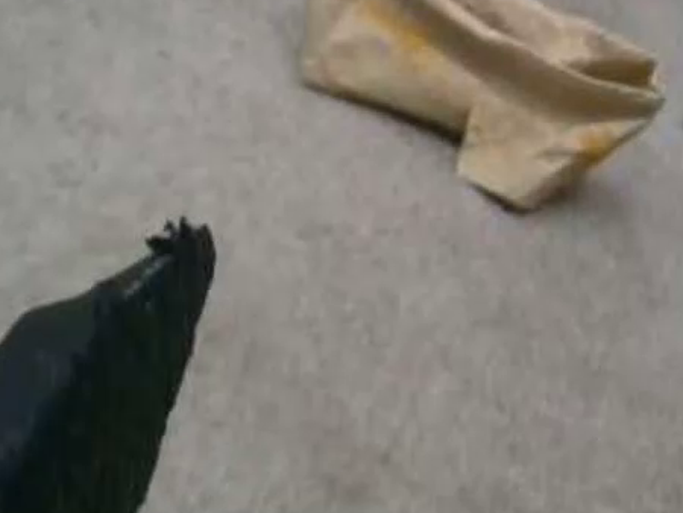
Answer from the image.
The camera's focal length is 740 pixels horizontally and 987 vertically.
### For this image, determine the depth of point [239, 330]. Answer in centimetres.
25.6 cm

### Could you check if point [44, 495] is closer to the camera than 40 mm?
no

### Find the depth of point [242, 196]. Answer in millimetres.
309 mm

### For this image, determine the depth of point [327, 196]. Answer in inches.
12.7 in

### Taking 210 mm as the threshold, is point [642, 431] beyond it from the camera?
yes

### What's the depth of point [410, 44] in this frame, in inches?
14.6 in

